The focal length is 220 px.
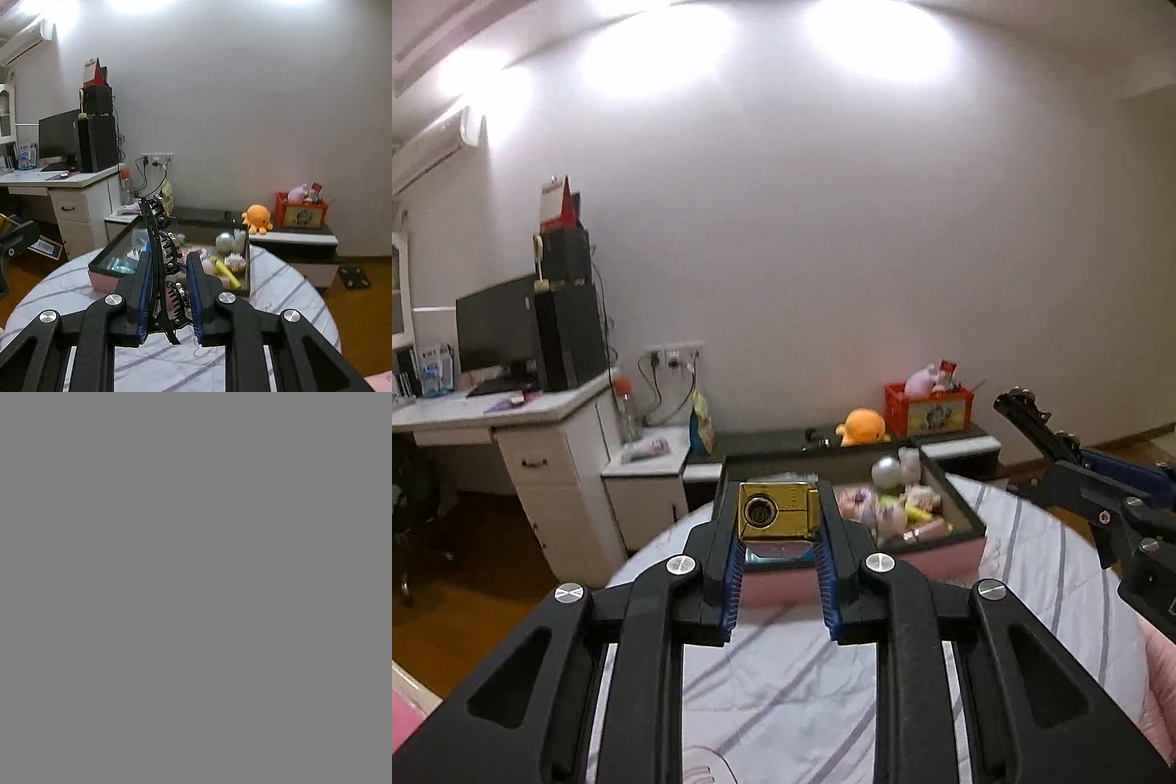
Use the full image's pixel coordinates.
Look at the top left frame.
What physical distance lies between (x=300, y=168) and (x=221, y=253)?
1.132 meters

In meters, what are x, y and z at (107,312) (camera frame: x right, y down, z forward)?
(-0.030, 0.041, 0.064)

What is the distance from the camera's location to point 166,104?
136.9 centimetres

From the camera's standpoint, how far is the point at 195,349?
241 millimetres

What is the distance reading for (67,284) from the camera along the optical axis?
0.338m

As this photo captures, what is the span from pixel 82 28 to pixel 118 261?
198.1cm

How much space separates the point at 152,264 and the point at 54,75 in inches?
84.49

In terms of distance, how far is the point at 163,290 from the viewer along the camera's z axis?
0.100 m

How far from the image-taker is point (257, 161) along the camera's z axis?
4.527ft

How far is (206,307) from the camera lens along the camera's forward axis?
7.4 centimetres

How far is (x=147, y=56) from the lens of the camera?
127.6 centimetres

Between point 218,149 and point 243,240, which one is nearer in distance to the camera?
point 243,240

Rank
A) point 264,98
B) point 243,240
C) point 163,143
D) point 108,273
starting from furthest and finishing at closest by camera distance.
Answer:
point 163,143
point 264,98
point 243,240
point 108,273

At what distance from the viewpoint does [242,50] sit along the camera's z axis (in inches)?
45.77

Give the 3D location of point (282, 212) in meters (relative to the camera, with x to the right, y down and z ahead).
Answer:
(0.530, 0.099, 1.236)

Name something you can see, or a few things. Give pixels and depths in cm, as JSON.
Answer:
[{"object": "black hair clip", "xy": [160, 241], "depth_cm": 11.9}, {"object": "orange plush", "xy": [258, 217], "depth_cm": 118.5}, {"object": "low dark bench", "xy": [294, 232], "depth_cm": 117.6}, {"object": "red crate", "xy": [303, 210], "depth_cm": 120.3}]

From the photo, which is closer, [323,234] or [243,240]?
[243,240]

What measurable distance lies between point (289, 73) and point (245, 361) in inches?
59.87
